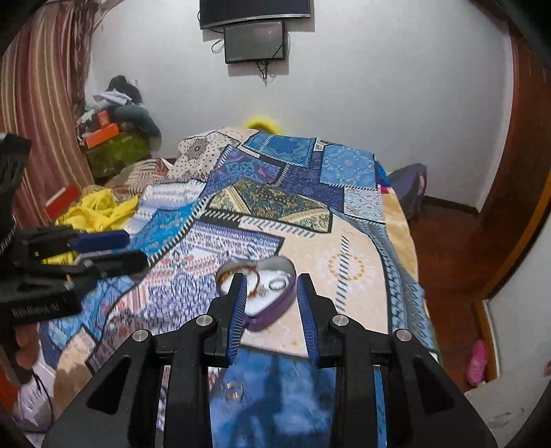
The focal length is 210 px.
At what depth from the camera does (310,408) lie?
0.453ft

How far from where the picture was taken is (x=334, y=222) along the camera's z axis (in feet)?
1.259

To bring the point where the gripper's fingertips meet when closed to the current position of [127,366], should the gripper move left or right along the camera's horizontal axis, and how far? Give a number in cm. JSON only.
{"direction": "left", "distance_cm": 4.9}

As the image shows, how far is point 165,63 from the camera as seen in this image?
3.726 feet

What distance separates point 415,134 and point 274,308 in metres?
1.597

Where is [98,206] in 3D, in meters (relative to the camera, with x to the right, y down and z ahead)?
(-0.599, -0.077, 0.574)

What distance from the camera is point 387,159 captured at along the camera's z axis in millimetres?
1339

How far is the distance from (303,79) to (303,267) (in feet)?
4.348

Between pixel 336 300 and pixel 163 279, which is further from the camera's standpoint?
pixel 163 279

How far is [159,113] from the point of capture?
1.426 meters

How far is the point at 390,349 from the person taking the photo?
0.061 metres

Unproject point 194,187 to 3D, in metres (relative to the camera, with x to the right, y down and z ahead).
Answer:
(-0.216, -0.118, 0.589)

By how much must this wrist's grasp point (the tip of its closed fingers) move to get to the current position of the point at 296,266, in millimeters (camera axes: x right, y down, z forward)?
(39, 19, 172)

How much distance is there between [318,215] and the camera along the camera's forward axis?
1.305 feet

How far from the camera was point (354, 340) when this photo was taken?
6.5 cm

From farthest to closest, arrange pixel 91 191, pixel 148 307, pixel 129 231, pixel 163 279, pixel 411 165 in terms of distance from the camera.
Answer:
pixel 411 165 > pixel 91 191 > pixel 129 231 > pixel 163 279 > pixel 148 307

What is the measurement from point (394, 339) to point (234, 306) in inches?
2.67

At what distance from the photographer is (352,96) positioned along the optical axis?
3.679 ft

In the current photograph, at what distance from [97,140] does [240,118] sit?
1.113 m

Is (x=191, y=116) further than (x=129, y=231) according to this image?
Yes

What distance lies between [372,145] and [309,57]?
0.752 m

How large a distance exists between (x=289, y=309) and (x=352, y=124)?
55.22 inches

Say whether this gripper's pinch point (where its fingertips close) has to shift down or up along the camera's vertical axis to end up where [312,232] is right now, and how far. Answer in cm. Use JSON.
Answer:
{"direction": "up", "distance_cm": 3.0}

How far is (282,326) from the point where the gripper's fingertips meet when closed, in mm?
120

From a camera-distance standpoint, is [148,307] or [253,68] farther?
[253,68]

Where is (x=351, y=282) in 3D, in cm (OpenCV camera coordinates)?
(11.2, 7.3, 26.3)

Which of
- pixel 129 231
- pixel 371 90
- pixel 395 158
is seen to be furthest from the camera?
pixel 395 158
